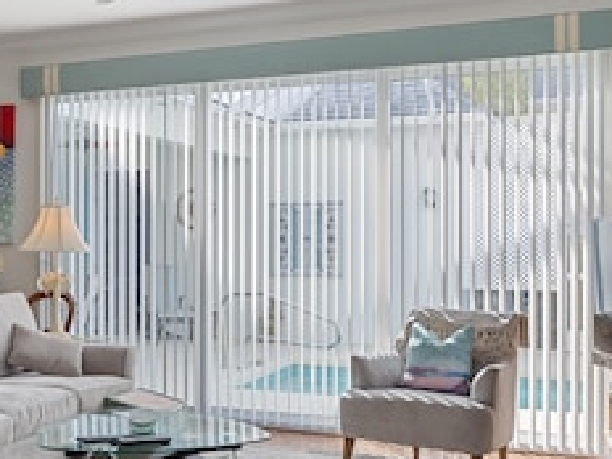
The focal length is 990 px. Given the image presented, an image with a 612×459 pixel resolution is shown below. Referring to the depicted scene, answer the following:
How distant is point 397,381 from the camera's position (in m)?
5.21

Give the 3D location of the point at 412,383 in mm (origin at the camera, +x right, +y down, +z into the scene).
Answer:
(510, 773, 5130)

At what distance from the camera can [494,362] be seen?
5123 mm

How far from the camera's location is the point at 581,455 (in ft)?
18.8

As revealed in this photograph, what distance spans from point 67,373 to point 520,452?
2.55 meters

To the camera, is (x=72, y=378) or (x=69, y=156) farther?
(x=69, y=156)

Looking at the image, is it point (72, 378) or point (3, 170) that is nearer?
point (72, 378)

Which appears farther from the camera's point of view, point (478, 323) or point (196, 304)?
point (196, 304)

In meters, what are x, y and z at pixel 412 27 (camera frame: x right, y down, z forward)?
(0.58, -1.16, 6.00)

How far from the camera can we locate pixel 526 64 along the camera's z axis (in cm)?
588

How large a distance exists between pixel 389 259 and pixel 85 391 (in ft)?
6.67

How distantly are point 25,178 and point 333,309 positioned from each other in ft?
7.85

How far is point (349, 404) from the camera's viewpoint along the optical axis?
493 centimetres

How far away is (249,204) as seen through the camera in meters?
6.35

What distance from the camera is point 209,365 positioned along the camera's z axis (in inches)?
253

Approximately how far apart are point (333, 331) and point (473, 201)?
1105mm

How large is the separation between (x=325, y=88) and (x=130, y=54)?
135cm

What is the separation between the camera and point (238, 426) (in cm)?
416

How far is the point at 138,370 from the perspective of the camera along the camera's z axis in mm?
6548

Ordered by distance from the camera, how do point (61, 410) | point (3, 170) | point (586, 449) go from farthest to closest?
point (3, 170), point (586, 449), point (61, 410)

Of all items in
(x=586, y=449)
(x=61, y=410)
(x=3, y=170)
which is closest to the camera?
(x=61, y=410)

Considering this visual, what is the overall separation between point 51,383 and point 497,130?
9.35ft

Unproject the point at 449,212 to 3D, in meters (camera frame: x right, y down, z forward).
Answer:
(0.78, -0.09, 5.94)
